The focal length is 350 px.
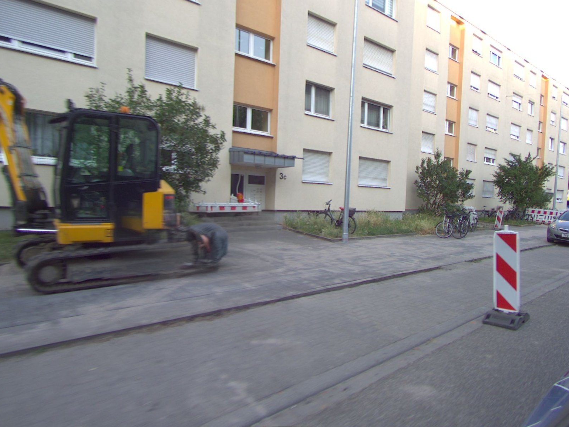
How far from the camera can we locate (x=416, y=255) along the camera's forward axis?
31.3 ft

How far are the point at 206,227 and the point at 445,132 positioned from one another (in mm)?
24507

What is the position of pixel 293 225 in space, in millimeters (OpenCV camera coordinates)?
(364, 460, 13699)

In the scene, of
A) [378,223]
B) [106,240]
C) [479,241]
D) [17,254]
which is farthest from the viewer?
[378,223]

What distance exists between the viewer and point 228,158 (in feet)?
41.8

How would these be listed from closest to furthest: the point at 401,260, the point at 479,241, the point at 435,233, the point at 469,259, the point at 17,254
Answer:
the point at 17,254 < the point at 401,260 < the point at 469,259 < the point at 479,241 < the point at 435,233

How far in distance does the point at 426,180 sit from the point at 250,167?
13483mm

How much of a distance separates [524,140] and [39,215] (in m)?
40.2

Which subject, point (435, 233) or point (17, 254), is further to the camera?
point (435, 233)

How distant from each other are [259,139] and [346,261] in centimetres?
728

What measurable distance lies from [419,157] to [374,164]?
7.99m

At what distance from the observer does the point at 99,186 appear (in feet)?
17.3

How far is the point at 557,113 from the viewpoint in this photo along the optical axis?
1565 inches

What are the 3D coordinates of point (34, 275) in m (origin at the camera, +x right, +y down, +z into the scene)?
(-3.39, 0.81, 4.78)

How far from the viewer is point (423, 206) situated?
81.4ft

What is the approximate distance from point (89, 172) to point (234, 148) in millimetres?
7255

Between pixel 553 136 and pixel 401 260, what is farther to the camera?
pixel 553 136

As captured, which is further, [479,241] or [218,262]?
[479,241]

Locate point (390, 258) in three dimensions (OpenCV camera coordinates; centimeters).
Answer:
(265, 107, 887)

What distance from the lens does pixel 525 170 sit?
26247 millimetres

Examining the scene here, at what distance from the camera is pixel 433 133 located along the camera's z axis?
25.3 metres

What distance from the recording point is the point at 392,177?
60.4 feet

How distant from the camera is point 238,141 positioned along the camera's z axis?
13.3 meters
